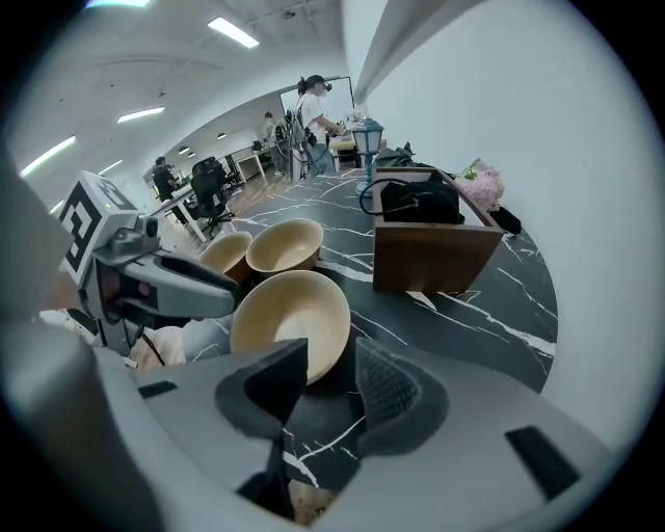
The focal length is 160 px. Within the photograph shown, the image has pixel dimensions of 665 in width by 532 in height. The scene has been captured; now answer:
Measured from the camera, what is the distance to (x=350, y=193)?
0.416 metres

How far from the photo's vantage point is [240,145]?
341.8 cm

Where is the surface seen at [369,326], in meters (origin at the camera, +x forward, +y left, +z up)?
(0.165, -0.041, -0.071)

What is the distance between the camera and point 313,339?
0.478 feet

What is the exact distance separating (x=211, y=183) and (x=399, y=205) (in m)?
2.309

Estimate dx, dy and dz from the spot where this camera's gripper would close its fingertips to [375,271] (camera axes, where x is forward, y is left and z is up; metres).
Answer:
(0.062, -0.055, 0.044)

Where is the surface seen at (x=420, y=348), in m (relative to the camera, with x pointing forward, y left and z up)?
(0.138, -0.091, -0.088)

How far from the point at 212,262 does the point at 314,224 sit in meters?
0.207

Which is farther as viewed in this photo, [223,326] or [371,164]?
[371,164]

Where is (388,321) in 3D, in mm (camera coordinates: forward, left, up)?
(165, -63, -66)

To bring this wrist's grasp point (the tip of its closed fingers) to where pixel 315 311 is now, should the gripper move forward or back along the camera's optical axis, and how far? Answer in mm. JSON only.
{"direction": "forward", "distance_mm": 66}

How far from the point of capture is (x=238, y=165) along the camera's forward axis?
138.61 inches

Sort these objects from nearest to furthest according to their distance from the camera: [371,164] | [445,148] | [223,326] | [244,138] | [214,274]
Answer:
[214,274] < [223,326] < [371,164] < [445,148] < [244,138]

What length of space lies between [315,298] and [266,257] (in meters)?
0.125

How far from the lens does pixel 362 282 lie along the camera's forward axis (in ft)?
0.684

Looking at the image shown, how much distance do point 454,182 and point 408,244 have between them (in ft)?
0.518

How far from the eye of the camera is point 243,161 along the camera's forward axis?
3.695 metres

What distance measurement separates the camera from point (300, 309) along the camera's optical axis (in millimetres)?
180

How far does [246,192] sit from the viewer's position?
323.1 cm

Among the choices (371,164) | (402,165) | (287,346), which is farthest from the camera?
(402,165)

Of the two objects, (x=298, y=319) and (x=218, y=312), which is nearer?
(x=218, y=312)

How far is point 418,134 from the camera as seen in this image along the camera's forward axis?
26.67 inches

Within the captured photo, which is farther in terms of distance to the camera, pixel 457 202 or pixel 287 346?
pixel 457 202

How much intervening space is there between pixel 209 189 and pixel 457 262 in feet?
7.814

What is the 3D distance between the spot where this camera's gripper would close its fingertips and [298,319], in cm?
7.7

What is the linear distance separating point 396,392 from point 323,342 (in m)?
0.087

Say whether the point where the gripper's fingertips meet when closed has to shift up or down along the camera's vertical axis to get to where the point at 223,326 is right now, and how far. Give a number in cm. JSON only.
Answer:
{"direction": "down", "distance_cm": 3.8}
